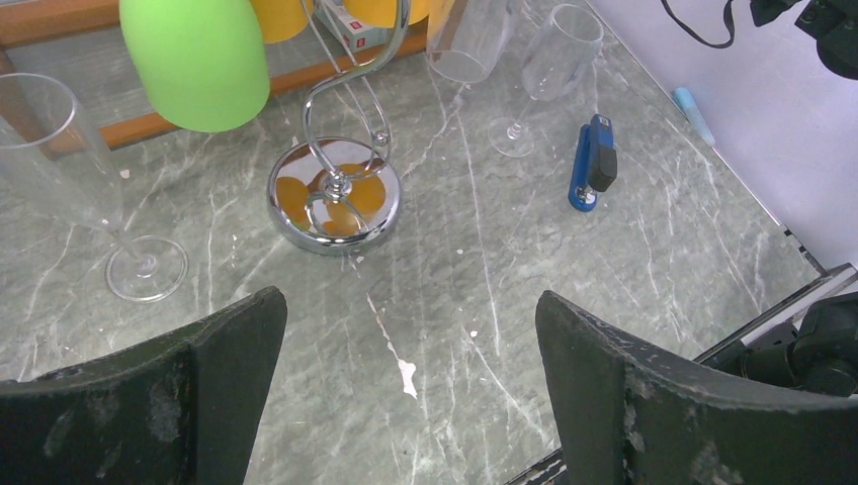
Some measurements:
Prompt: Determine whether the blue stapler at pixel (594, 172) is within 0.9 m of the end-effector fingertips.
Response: Yes

